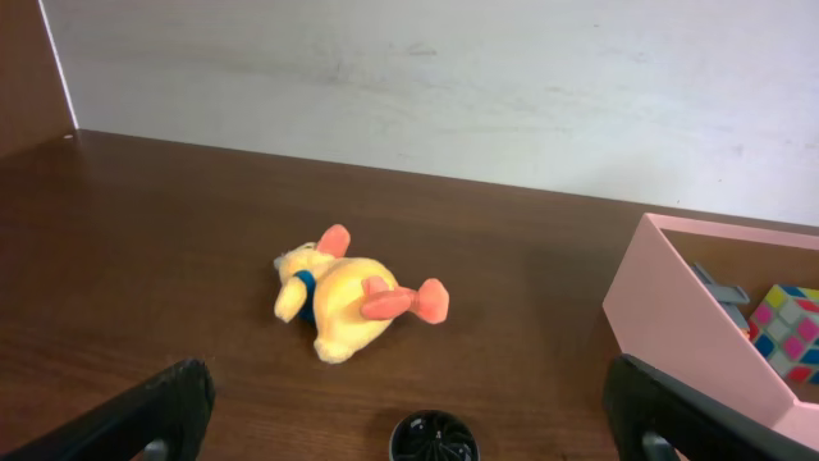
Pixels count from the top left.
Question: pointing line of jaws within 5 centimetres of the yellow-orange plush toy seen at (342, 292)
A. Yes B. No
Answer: B.

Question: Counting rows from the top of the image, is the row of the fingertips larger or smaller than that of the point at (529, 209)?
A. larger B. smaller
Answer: A.

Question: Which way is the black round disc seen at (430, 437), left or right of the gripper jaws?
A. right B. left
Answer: A.

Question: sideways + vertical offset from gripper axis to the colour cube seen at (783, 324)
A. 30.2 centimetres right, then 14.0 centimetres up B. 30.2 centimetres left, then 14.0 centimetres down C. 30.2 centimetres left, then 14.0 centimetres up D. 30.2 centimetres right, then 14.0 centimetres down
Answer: D.

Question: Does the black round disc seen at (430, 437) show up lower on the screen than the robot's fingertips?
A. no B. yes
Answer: B.

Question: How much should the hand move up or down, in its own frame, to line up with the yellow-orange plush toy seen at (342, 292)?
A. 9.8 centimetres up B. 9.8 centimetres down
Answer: B.

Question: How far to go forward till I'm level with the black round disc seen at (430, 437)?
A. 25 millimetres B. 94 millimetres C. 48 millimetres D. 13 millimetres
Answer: B.

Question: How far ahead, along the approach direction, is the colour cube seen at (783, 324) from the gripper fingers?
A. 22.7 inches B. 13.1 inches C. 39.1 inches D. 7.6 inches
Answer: D.

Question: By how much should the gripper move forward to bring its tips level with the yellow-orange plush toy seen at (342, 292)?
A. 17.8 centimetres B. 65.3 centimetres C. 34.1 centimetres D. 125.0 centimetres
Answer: A.

